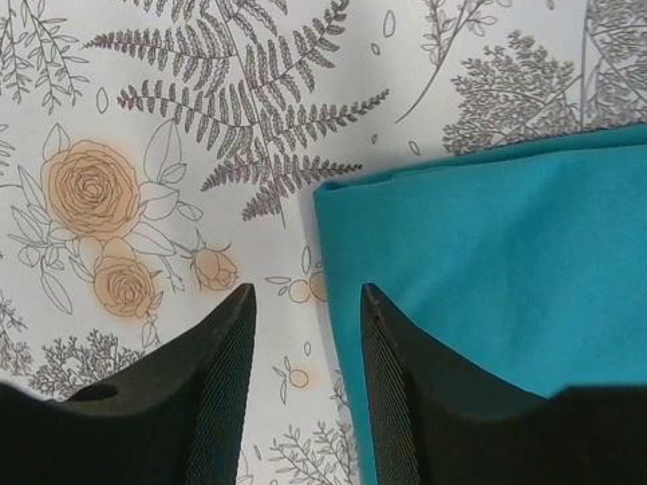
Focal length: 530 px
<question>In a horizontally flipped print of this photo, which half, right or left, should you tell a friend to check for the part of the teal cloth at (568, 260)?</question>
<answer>left</answer>
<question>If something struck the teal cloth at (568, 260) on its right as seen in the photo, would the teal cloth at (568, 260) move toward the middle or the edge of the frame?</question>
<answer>the middle</answer>
